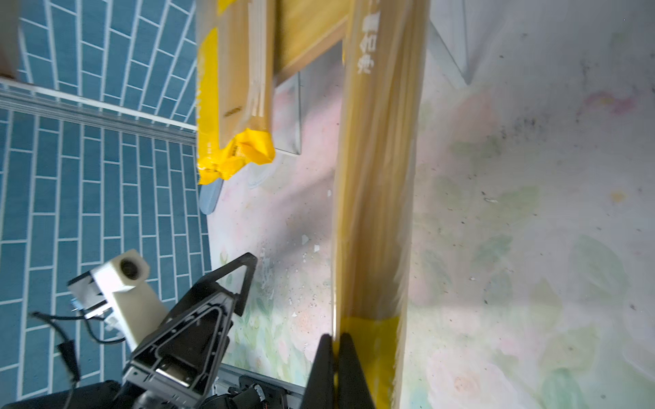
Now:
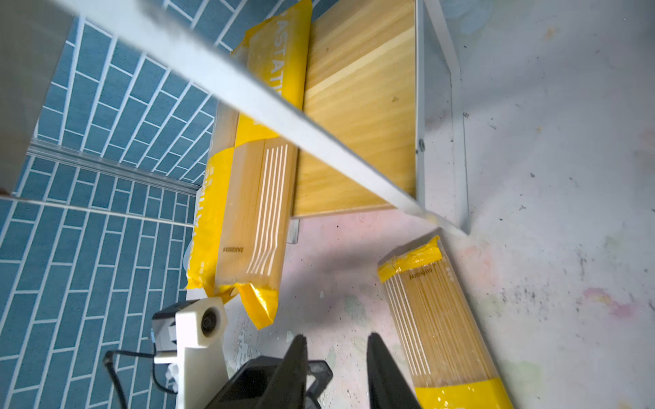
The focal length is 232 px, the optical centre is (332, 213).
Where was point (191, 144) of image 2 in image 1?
[183, 83]
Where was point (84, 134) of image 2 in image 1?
[78, 84]
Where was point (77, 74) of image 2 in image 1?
[53, 7]
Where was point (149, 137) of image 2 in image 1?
[141, 80]
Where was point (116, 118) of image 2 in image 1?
[104, 60]
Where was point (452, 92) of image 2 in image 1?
out of view
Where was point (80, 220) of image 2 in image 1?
[97, 173]
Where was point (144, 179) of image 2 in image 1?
[147, 131]
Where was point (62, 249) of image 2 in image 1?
[88, 202]
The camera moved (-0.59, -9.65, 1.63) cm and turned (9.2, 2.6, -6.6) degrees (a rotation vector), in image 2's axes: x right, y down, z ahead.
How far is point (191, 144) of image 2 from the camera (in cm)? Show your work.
In image 1: (183, 83)
Lens distortion: small, but non-square pixels can throw off triangulation
Estimated depth ≈ 67.7 cm
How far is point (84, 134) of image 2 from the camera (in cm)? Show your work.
In image 1: (78, 84)
Lens distortion: small, but non-square pixels can throw off triangulation
Estimated depth ≈ 59.5 cm
